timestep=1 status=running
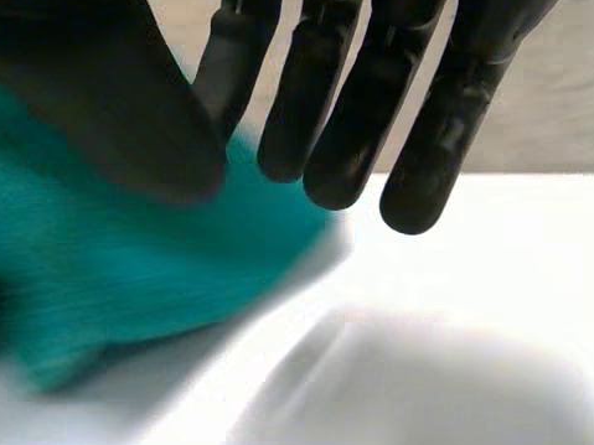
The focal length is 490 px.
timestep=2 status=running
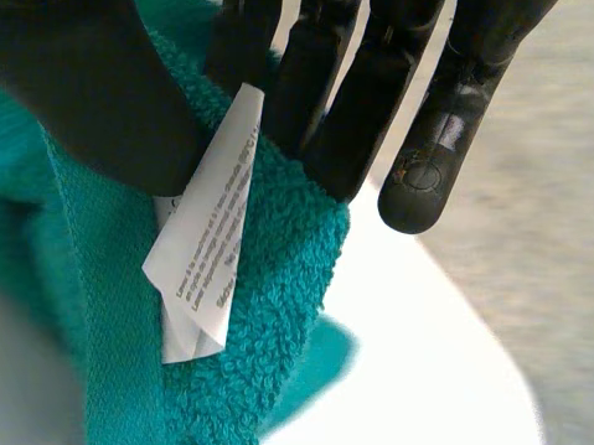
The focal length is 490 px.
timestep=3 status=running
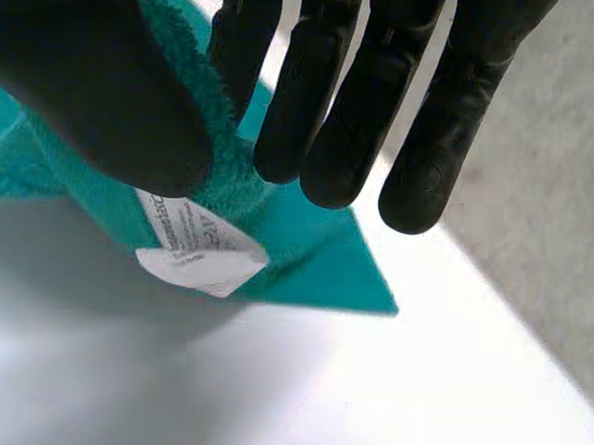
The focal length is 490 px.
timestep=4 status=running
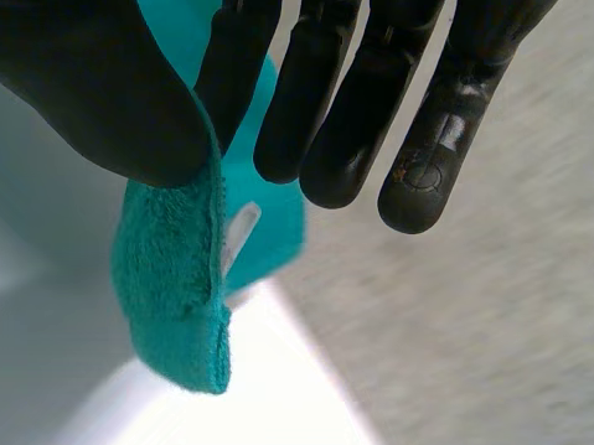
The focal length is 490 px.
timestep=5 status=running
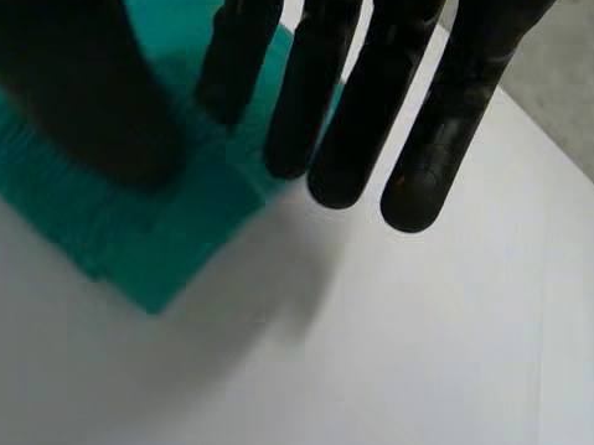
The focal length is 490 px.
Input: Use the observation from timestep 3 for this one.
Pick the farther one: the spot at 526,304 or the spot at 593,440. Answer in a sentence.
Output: Ranking the spot at 526,304 and the spot at 593,440 by depth, the farther comes out as the spot at 526,304.
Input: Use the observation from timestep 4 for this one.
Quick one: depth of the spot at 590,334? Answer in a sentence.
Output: The spot at 590,334 has a depth from the camera of 22.1 in.
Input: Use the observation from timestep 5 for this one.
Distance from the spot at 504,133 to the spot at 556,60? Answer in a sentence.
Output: The distance from the spot at 556,60 to the spot at 504,133 is 5.9 in.
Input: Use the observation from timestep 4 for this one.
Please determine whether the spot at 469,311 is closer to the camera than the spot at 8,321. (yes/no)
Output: No
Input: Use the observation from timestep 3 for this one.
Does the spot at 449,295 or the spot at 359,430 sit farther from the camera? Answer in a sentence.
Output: Of the spot at 449,295 and the spot at 359,430, the more distant from the viewpoint is the spot at 449,295.
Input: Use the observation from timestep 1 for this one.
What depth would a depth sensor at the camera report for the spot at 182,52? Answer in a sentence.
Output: The spot at 182,52 sits 26.3 in from the camera.
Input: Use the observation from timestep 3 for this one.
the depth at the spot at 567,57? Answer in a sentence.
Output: From where the picture was taken, the spot at 567,57 is about 22.0 in away.
